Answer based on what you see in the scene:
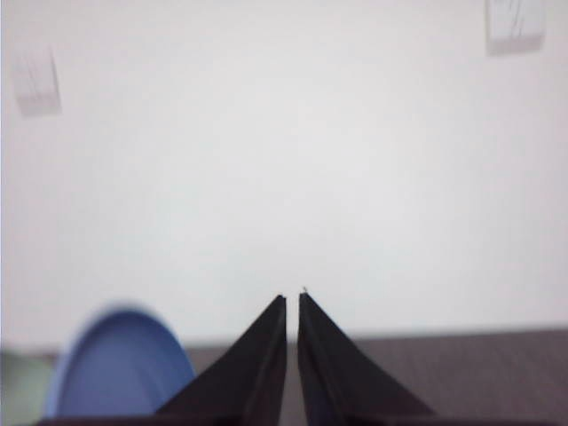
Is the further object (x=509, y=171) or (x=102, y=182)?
(x=102, y=182)

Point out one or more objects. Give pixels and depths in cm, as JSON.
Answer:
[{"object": "blue plate", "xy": [121, 364], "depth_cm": 37.6}]

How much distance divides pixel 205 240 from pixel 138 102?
283 mm

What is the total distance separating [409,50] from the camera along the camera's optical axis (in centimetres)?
66.7

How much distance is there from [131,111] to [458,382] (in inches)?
27.27

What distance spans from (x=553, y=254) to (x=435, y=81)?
0.36 meters

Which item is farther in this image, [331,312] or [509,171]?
[331,312]

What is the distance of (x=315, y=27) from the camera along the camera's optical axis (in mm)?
681

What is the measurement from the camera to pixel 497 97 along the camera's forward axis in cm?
66.0

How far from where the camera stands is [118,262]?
78.3 cm

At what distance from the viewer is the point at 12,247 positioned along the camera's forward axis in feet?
2.65

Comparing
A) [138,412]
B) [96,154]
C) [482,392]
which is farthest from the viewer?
[96,154]

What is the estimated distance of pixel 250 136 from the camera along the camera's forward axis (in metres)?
0.72

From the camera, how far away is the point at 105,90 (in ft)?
2.43

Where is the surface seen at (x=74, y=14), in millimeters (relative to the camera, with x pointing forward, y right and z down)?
(720, -388, -355)

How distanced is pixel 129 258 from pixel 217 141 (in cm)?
28.9

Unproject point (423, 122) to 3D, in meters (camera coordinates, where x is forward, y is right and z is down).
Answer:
(0.680, 0.225, -0.152)

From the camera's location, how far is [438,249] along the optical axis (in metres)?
0.71
